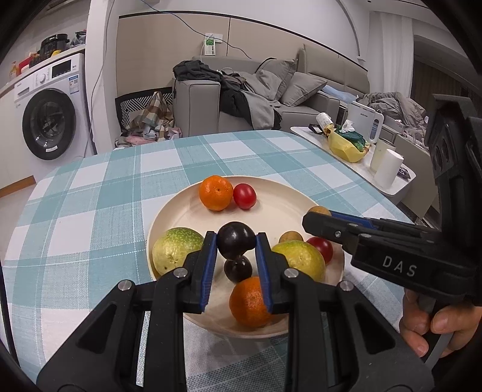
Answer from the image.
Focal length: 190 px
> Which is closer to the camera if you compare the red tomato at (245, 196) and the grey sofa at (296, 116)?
It's the red tomato.
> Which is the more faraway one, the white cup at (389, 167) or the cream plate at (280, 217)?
The white cup is the more distant one.
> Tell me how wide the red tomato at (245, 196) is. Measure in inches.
Just about 1.4 inches.
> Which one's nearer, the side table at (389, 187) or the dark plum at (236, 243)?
I'd say the dark plum.
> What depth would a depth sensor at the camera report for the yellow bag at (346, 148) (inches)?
The yellow bag at (346, 148) sits about 26.0 inches away.
